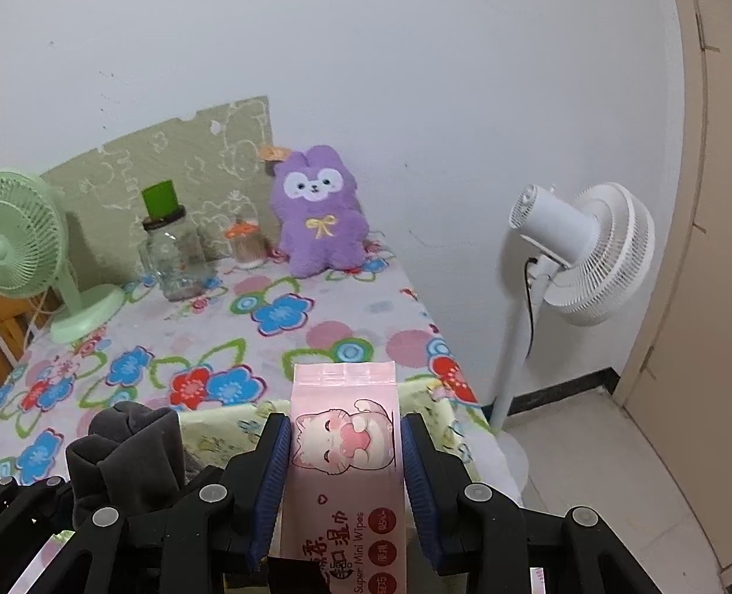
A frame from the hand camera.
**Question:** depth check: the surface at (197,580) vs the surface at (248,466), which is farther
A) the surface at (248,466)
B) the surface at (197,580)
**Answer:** A) the surface at (248,466)

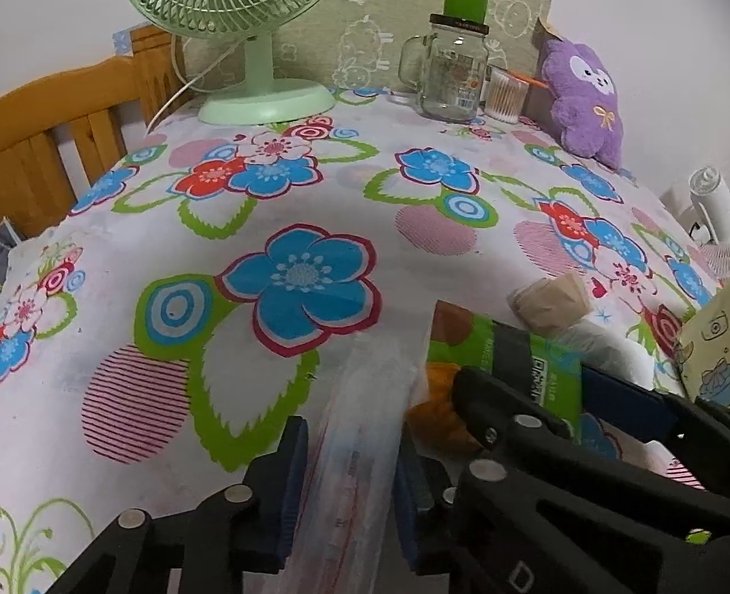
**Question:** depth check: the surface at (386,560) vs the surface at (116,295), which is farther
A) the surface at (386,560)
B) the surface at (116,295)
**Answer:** B) the surface at (116,295)

